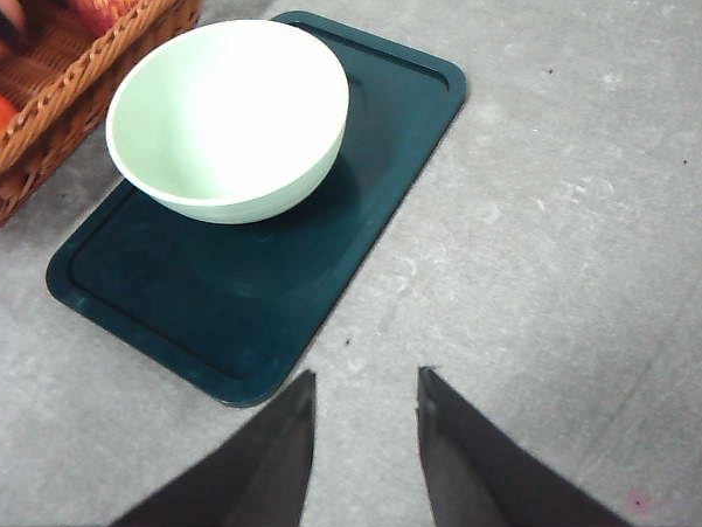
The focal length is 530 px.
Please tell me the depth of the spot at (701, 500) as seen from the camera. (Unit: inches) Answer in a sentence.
The range from the camera to the spot at (701, 500) is 9.5 inches.
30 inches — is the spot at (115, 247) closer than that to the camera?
yes
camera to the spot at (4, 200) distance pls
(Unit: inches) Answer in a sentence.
The z-distance from the camera to the spot at (4, 200) is 13.0 inches.
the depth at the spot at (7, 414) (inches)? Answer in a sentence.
The depth of the spot at (7, 414) is 11.4 inches.
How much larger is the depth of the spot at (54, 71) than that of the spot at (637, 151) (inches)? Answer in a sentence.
The front-to-back separation from the spot at (637, 151) back to the spot at (54, 71) is 2.3 inches.
